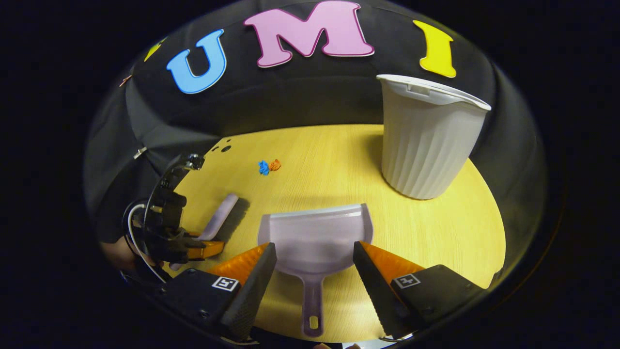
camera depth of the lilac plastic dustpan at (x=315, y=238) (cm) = 24.4
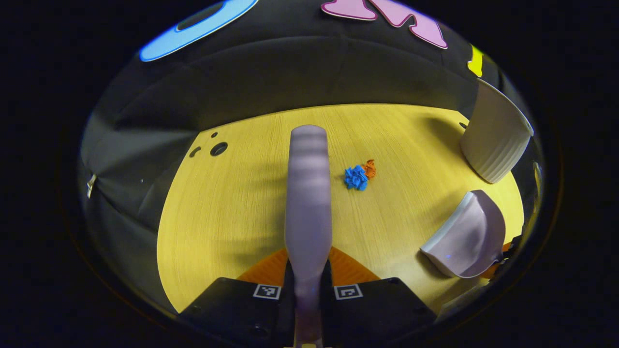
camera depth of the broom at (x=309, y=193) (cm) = 11.3
